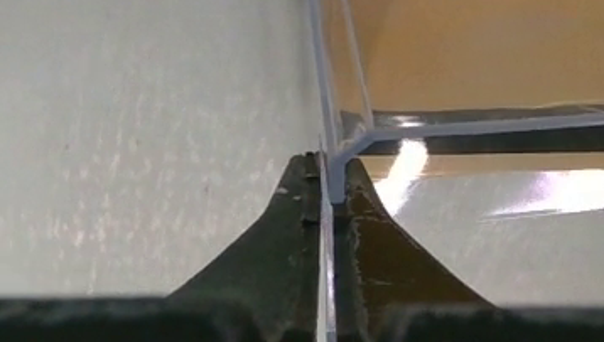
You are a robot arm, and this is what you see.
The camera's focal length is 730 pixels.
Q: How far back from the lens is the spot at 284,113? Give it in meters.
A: 0.177 metres
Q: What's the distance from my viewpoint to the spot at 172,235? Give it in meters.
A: 0.199 metres
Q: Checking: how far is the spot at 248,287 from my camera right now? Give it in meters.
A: 0.087 metres
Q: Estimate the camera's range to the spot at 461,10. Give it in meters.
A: 0.145 metres
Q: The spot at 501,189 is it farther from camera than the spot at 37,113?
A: yes
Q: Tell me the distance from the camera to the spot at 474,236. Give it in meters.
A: 0.227 metres
